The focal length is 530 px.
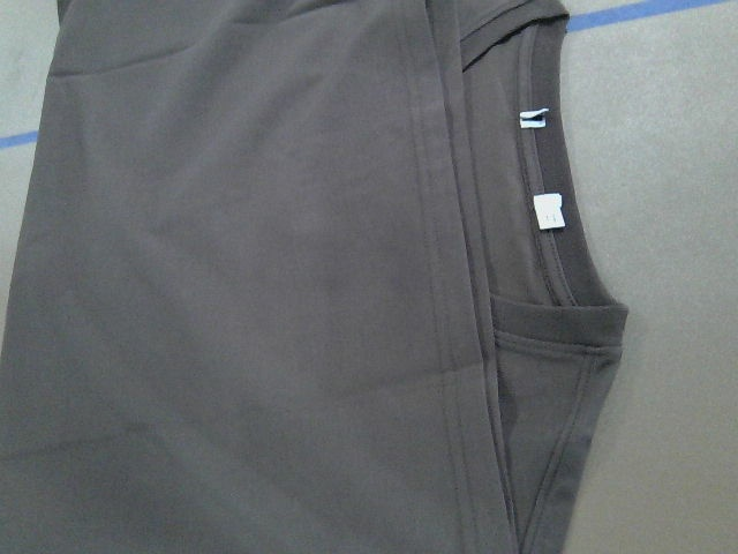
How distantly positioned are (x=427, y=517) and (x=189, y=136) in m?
0.28

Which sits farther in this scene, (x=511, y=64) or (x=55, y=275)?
(x=55, y=275)

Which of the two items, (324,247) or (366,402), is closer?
(366,402)

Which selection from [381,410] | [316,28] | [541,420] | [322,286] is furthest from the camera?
[316,28]

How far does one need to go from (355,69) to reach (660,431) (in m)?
0.26

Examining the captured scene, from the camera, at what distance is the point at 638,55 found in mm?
281

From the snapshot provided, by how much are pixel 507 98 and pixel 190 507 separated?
279mm

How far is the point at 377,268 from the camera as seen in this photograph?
28.9 centimetres

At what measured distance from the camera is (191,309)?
0.32 metres

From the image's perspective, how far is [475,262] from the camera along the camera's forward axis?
0.27m

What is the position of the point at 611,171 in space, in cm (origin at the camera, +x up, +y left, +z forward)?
(5.2, -12.1, 26.7)

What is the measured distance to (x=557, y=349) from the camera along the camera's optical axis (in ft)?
0.81

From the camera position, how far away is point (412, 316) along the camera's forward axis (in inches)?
10.82

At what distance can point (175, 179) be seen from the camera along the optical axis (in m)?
0.35

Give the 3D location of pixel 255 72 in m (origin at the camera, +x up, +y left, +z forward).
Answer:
(0.138, 0.078, 0.362)

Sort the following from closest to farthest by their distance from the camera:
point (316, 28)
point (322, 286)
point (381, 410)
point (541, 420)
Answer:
1. point (541, 420)
2. point (381, 410)
3. point (322, 286)
4. point (316, 28)

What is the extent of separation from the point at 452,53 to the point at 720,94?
142 mm

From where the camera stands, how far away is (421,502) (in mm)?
247

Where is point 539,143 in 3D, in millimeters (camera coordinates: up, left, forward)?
(70, -89, 283)

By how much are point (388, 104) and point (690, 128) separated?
0.16 m

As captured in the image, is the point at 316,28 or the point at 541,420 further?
the point at 316,28

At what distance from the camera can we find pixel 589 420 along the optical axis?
235 mm

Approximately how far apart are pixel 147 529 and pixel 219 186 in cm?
20.2
